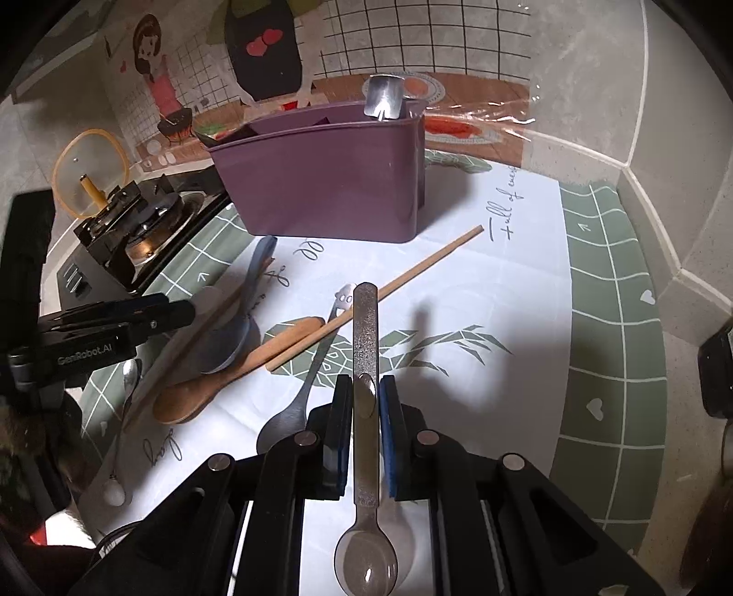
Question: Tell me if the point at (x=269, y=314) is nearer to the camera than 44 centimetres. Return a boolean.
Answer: True

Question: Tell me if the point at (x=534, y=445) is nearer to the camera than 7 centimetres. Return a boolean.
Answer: False

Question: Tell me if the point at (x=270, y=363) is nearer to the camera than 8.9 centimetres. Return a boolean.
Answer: False

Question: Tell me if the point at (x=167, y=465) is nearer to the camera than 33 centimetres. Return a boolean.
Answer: True

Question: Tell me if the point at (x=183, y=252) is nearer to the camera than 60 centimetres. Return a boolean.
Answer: True

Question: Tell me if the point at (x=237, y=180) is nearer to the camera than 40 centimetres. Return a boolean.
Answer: True

